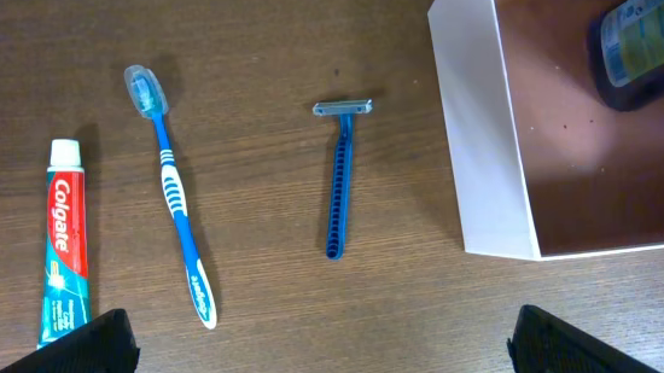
sensor-to-spot at 540,19 distance: 31.7 centimetres.
the spot at 408,41 depth from viewpoint: 30.9 centimetres.
the spot at 465,279 distance to camera: 28.8 centimetres.
camera depth of the spot at 447,110: 29.3 centimetres.
the spot at 574,76 distance from viewpoint: 31.3 centimetres.
the spot at 618,69 observed depth: 28.7 centimetres.
the spot at 574,76 to the spot at 628,97 dist: 4.0 centimetres.
